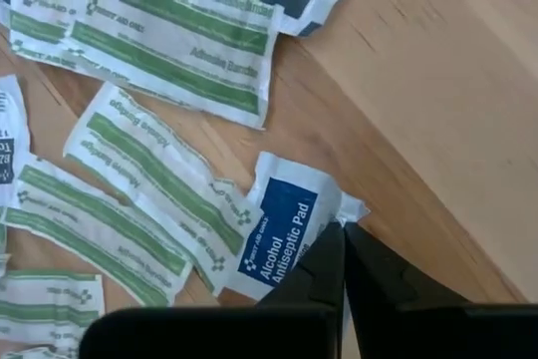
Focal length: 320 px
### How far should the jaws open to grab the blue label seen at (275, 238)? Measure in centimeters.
1.7 cm

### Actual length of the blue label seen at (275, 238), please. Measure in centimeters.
3.8 cm

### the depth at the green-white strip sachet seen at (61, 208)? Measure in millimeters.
137 mm

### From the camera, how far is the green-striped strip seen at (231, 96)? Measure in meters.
0.113 m

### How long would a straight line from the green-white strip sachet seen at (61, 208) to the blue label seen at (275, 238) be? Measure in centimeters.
9.7 cm

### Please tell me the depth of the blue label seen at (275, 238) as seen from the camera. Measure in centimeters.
11.7 cm

